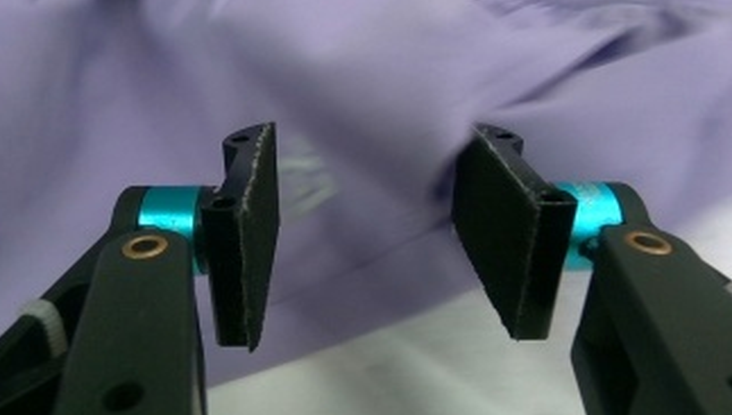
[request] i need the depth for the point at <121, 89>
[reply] 15.9 cm
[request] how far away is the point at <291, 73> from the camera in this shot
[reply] 14.0 cm
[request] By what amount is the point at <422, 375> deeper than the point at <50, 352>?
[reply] 5.5 cm
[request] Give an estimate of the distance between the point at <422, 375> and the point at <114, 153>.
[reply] 11.3 cm
